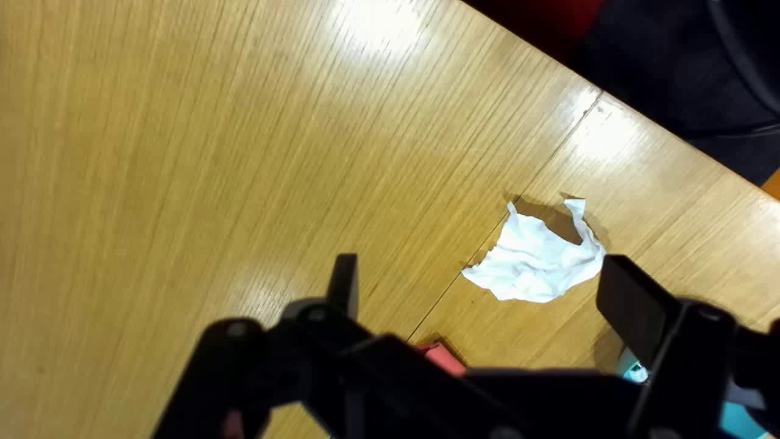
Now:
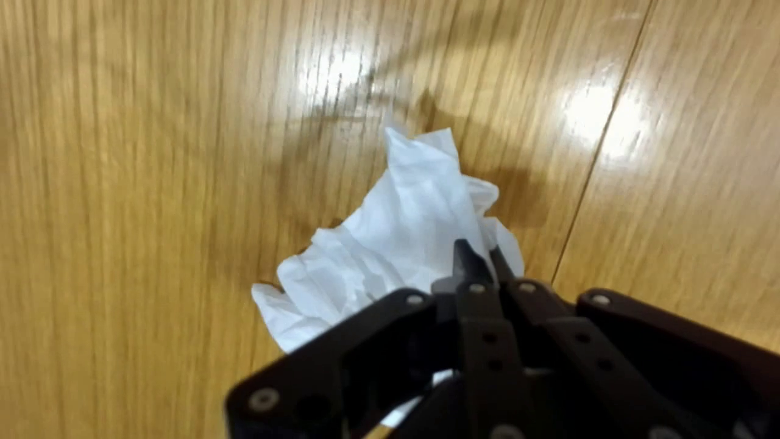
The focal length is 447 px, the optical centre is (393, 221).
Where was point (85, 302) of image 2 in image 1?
[266, 177]
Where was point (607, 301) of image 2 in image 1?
on the gripper
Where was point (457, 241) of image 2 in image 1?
moved
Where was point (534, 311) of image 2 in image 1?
on the gripper
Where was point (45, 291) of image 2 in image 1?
[247, 165]
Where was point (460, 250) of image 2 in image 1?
on the gripper
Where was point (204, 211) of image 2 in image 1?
[343, 156]
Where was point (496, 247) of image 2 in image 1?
on the gripper
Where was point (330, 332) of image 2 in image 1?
on the gripper
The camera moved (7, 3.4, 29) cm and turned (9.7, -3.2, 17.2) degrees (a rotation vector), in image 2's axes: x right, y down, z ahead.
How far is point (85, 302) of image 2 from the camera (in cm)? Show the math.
Same point in image 1: (266, 177)
Lens distortion: small
With the camera's turn undone = (266, 177) rotated by (-9.7, 3.2, -17.2) degrees = (296, 287)
Disparity in x = 296 - 85 = 211 px
Pixels from centre = 296 - 393 = -97 px
Depth = (focal length × move right - pixels from centre × move ahead) / disparity = (447 × 7 - (-97) × 29) / 211 = (3129 - (-2813)) / 211 = 5942 / 211 = 28.2 cm
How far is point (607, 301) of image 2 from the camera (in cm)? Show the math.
Same point in image 1: it moves with the camera, so can't triangulate
Estimated depth ≈ 11.9 cm
